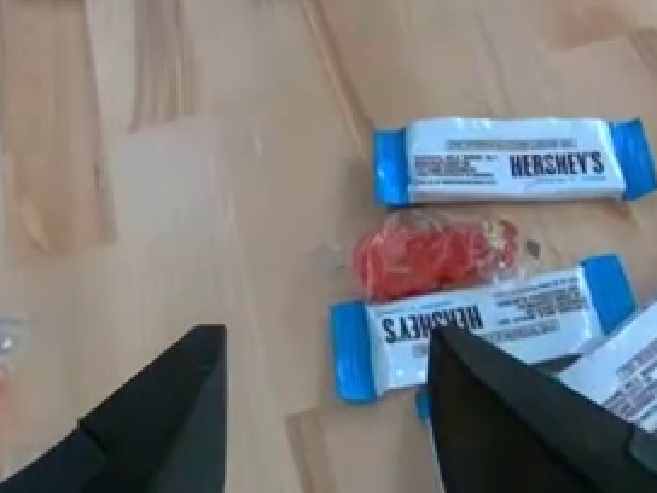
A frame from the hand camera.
What's the camera's distance to the spot at 80,484? Tell me briefly. -> Roughly 6.3 centimetres.
How far is the red sweet at 438,252 to the spot at 80,484? Tell me briefly. -> Approximately 19.6 centimetres.
Answer this for the image: the spot at 3,146 closer to the camera than the red sweet at 438,252? Write 1 for yes and 0 for no. -> 0
Estimate depth: the spot at 42,90. Tell me briefly. -> 32.3 centimetres from the camera.
Kindly provide the distance between the spot at 3,146 and the spot at 271,472. Tell me briefly. -> ~17.3 centimetres
